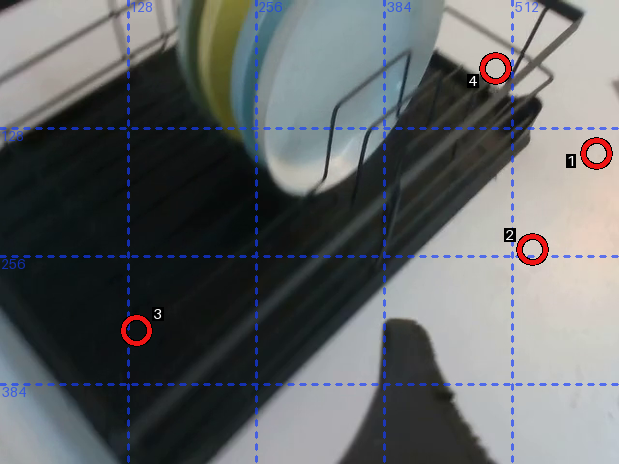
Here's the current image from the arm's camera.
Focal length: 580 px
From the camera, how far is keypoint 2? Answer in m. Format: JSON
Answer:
{"result_m": 0.440}
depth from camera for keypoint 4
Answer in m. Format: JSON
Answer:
{"result_m": 0.542}
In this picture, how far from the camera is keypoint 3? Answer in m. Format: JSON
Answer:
{"result_m": 0.395}
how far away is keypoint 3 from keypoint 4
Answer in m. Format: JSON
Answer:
{"result_m": 0.391}
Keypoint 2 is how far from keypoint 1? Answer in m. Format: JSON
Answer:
{"result_m": 0.116}
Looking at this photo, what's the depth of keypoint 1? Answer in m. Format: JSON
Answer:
{"result_m": 0.488}
